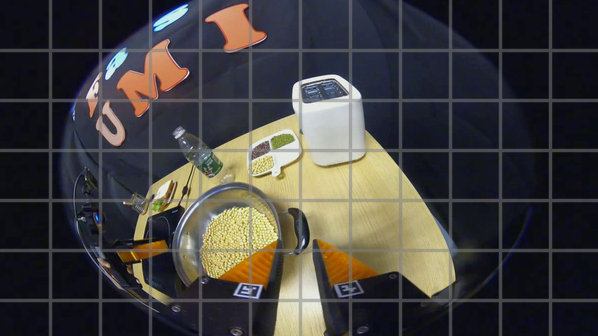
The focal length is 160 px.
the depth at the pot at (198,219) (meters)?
Maybe 0.303 m.
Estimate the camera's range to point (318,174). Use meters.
Maybe 0.350 m.
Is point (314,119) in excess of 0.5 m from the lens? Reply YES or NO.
NO
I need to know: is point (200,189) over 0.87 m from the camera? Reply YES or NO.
NO
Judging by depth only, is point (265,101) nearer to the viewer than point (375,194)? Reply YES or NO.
NO
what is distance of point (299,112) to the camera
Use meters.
It's 0.260 m away.
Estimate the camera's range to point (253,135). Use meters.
Close to 0.590 m.
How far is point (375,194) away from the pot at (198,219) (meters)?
Somewhere around 0.387 m.
